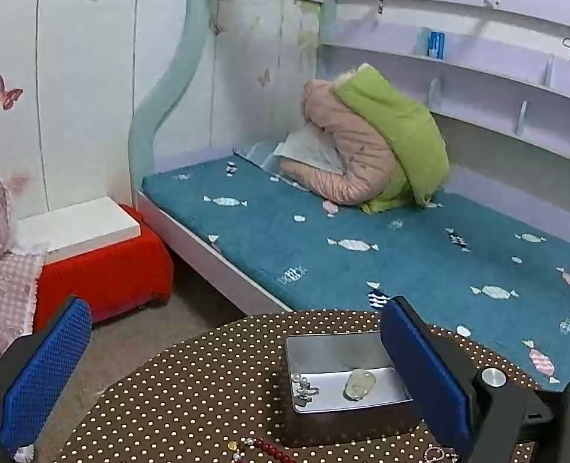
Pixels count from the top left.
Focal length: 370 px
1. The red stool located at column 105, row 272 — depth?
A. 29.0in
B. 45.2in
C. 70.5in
B
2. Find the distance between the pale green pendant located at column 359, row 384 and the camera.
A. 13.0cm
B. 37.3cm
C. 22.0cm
B
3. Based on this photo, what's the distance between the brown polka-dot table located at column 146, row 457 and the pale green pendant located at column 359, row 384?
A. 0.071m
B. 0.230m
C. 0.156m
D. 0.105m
B
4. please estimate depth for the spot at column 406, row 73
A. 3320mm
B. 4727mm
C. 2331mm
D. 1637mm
D
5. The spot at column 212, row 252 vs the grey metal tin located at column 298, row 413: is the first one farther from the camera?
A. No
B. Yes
B
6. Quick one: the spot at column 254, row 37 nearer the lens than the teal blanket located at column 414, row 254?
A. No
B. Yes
A
